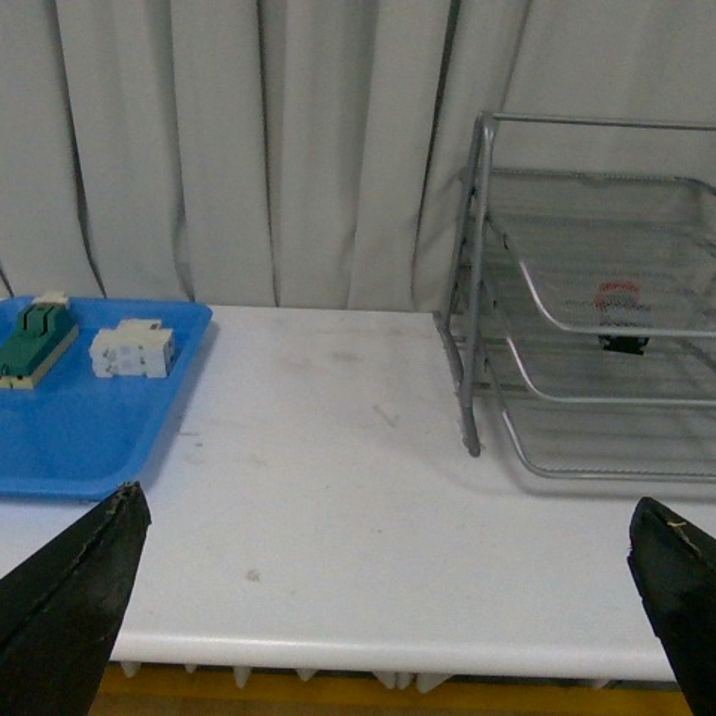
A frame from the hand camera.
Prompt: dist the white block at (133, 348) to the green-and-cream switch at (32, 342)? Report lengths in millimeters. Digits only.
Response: 111

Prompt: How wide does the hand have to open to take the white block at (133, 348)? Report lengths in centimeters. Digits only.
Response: 8.3

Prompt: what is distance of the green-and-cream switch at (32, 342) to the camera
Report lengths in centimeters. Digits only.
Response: 60.5

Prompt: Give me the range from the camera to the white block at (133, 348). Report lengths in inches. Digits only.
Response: 23.2

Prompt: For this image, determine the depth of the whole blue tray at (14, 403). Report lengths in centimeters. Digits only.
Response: 57.0

